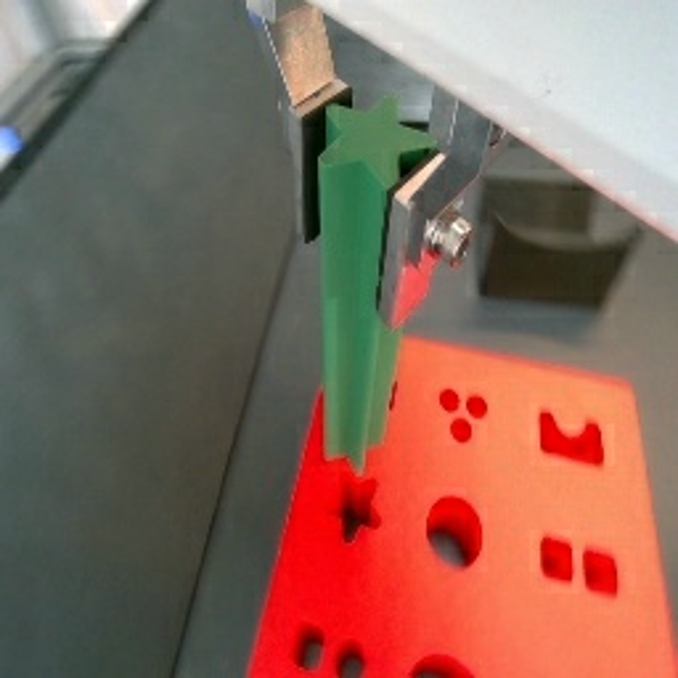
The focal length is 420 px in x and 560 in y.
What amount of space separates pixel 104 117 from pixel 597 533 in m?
0.433

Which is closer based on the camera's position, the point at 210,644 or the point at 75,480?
the point at 75,480

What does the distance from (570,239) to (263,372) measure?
0.344 m

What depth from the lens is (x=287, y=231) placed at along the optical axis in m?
0.470

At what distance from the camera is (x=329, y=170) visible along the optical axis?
4.91 inches

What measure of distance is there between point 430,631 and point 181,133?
1.230 ft

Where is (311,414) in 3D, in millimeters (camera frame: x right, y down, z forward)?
(-18, 49, 372)

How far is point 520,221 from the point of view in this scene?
0.455m

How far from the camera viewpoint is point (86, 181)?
0.318 m

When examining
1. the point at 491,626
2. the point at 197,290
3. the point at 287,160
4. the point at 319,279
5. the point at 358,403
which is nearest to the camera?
the point at 358,403

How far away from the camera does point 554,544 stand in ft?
0.861

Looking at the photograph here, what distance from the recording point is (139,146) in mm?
358

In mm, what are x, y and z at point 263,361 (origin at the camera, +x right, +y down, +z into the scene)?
(-65, 14, 403)

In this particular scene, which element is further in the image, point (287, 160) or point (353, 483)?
point (287, 160)

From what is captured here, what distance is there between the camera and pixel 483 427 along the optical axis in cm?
30.0

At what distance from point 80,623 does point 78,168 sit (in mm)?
243

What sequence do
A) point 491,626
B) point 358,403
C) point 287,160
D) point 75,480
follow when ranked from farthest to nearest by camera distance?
point 287,160 → point 75,480 → point 491,626 → point 358,403

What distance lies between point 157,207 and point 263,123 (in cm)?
17.8

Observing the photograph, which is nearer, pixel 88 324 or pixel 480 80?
pixel 480 80

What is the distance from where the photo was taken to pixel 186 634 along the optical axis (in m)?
0.296

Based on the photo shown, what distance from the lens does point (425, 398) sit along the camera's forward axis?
31.4 cm

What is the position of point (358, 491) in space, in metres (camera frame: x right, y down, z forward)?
(0.020, 0.080, 0.295)

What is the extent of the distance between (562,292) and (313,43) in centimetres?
36.2
